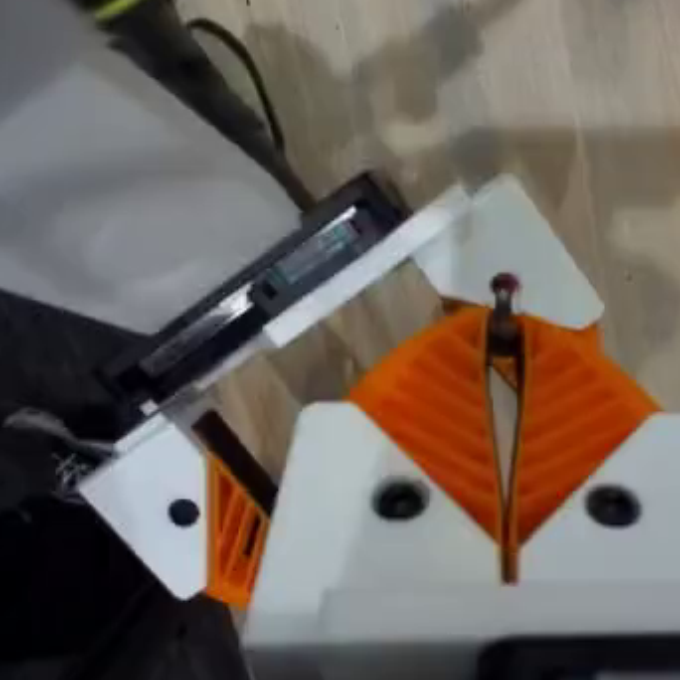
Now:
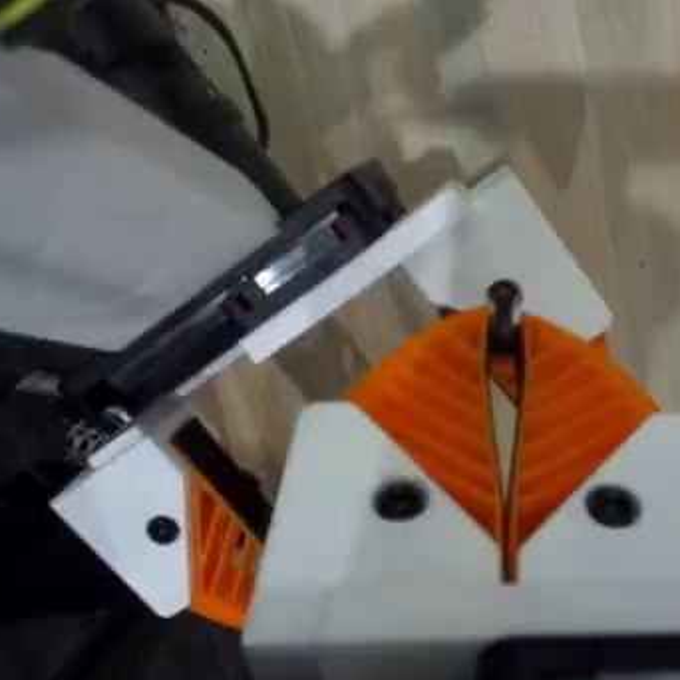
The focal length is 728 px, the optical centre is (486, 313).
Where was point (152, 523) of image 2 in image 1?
[173, 506]
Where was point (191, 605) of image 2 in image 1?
[208, 588]
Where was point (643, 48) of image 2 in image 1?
[627, 76]
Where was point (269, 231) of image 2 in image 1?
[293, 224]
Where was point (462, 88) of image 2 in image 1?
[458, 119]
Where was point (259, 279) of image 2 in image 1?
[283, 269]
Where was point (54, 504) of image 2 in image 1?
[82, 488]
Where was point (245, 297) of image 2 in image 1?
[270, 285]
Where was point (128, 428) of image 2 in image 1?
[153, 415]
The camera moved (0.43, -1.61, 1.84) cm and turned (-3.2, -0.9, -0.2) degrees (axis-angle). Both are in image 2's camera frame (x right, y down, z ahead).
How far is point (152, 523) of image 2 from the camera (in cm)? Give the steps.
Same point in image 1: (173, 506)
Lens distortion: small
Without the rotation = (173, 506) rotated by (3.2, 0.9, 0.2) degrees = (190, 461)
Shift in y = 461 − 523 = -62 px
Pixels from centre = 461 − 313 = 148 px
Depth = (focal length × move down − pixels from centre × move ahead) ÷ shift = (728 × (-1.61) − 148 × 1.84) ÷ (-62) = (-1172.08 − 272.32) ÷ (-62) = -1444.4 ÷ (-62) = 23.3 cm
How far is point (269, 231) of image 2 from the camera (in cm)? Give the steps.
Same point in image 1: (293, 224)
Lens distortion: small
Without the rotation = (293, 224) rotated by (3.2, 0.9, 0.2) degrees = (304, 182)
Shift in y = 182 − 231 = -49 px
Pixels from centre = 182 − 313 = -131 px
Depth = (focal length × move down − pixels from centre × move ahead) ÷ shift = (728 × (-1.61) − (-131) × 1.84) ÷ (-49) = (-1172.08 − (-241.04)) ÷ (-49) = -931.04 ÷ (-49) = 19.0 cm
